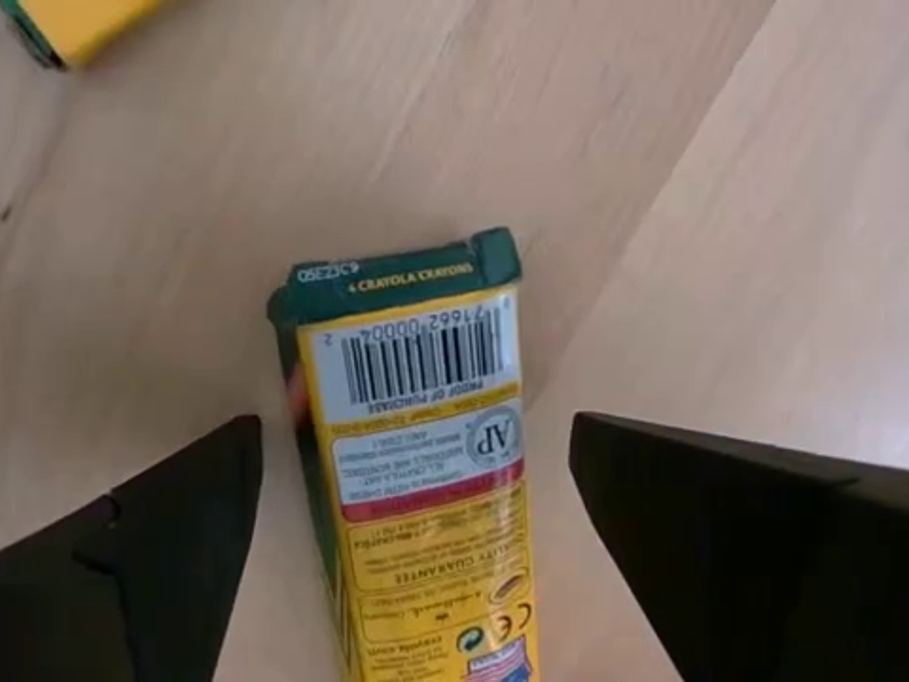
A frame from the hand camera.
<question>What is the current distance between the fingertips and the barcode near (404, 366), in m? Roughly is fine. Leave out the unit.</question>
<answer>0.02</answer>
